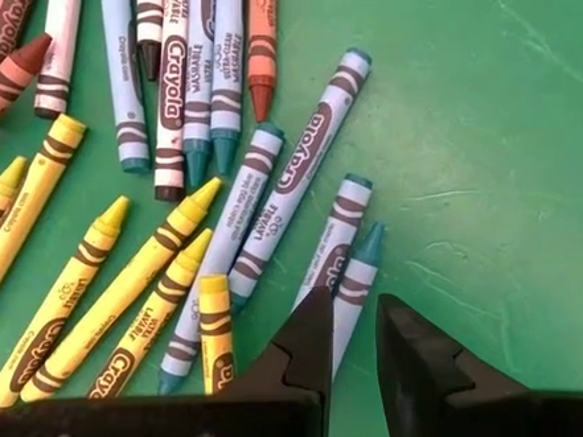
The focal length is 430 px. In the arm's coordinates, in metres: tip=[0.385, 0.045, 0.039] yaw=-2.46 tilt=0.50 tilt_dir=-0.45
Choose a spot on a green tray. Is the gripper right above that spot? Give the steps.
Green tray: at (534, 136)
Going straight down, the gripper lands at: (358, 308)
Offset right in the picture ≈ 0.048 m
Offset up in the picture ≈ 0.048 m
Picture right, in the arm's axes = (cos(yaw), sin(yaw)) = (cos(-2.46), sin(-2.46)) = (-0.777, -0.630)
Picture up, in the arm's axes = (-sin(yaw), cos(yaw)) = (0.630, -0.777)
Move = offset right * picture right + offset up * picture up = 0.048 * (-0.777, -0.630) + 0.048 * (0.630, -0.777) = (-0.007, -0.068) m
Target = tip + move = (0.385, 0.045) + (-0.007, -0.068) = (0.378, -0.023) m
Distance to move = sqrt((-0.007)^2 + (-0.068)^2) = 0.068 m
Lined up (within 0.02 m)? 0.068 >= 0.02, so no
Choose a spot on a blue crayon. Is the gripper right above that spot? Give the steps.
Blue crayon: at (131, 136)
Going straight down, the gripper lands at: (358, 308)
Offset right in the picture ≈ -0.068 m
Offset up in the picture ≈ 0.051 m
Picture right, in the arm's axes = (cos(yaw), sin(yaw)) = (cos(-2.46), sin(-2.46)) = (-0.777, -0.630)
Picture up, in the arm's axes = (-sin(yaw), cos(yaw)) = (0.630, -0.777)
Move = offset right * picture right + offset up * picture up = -0.068 * (-0.777, -0.630) + 0.051 * (0.630, -0.777) = (0.085, 0.003) m
Target = tip + move = (0.385, 0.045) + (0.085, 0.003) = (0.470, 0.048) m
Distance to move = sqrt(0.085^2 + 0.003^2) = 0.085 m
Lined up (within 0.02 m)? 0.085 >= 0.02, so no
